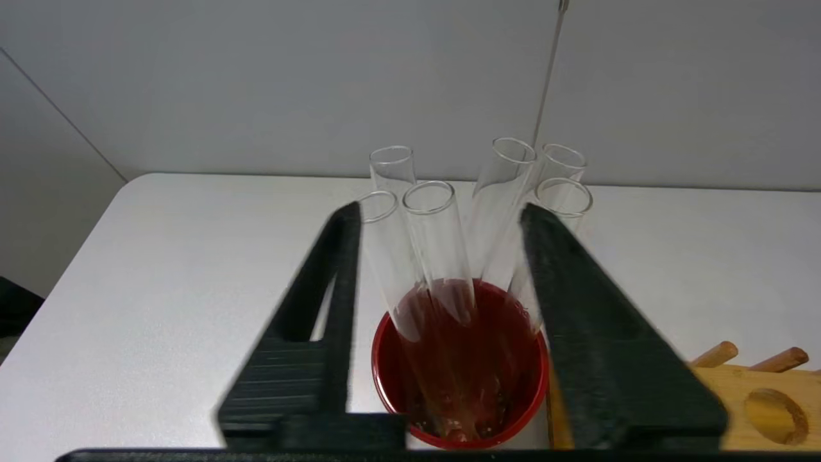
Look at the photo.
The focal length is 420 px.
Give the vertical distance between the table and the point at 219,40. ~14.0 cm
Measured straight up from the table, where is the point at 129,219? ~0.0 cm
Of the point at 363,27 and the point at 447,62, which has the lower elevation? the point at 447,62
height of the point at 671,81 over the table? ~10.5 cm
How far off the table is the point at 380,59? ~12.3 cm
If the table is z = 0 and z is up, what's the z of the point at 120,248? ~0.0 cm
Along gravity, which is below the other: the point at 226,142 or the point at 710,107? the point at 226,142
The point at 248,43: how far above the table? ~13.7 cm
